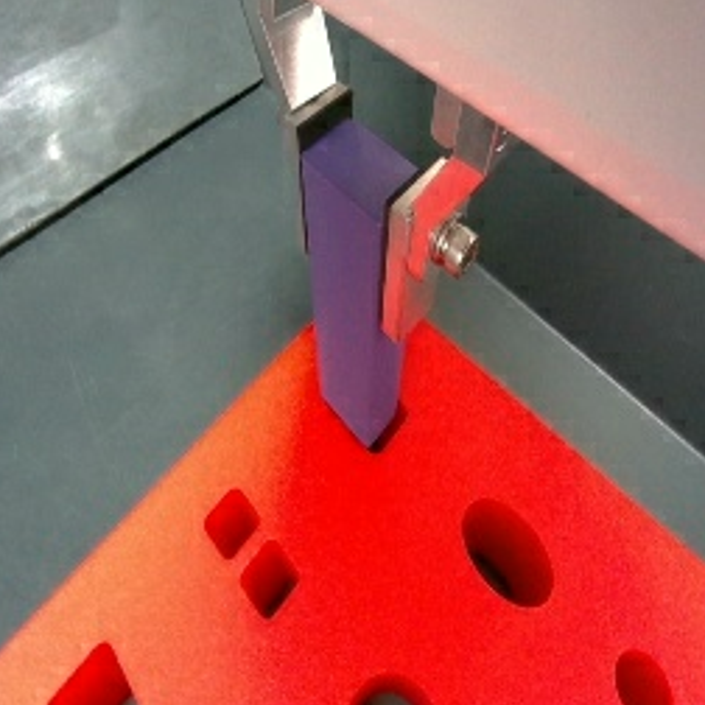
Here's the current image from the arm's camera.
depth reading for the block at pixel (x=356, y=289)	15 centimetres
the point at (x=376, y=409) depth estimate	19 centimetres
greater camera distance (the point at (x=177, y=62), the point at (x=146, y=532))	the point at (x=177, y=62)
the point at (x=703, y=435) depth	24 centimetres
